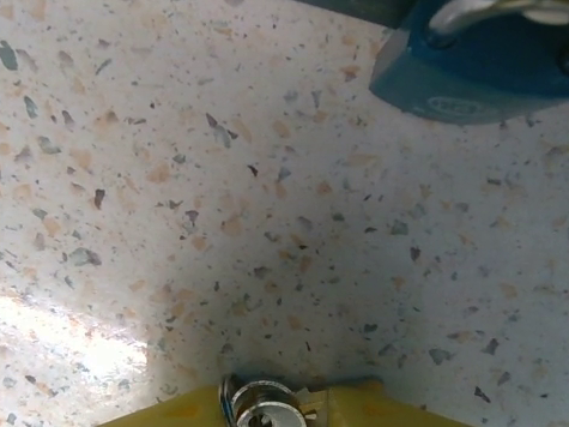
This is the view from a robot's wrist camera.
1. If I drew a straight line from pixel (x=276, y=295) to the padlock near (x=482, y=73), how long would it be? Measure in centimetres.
Approx. 5.1 cm
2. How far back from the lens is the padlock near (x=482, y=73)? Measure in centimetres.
Approx. 5.8 cm
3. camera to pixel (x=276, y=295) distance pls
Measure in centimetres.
Approx. 8.9 cm
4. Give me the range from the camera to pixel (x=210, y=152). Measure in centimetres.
Approx. 8.5 cm
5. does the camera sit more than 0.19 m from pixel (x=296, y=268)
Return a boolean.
False
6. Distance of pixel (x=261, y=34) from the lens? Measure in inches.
Approx. 3.2 in
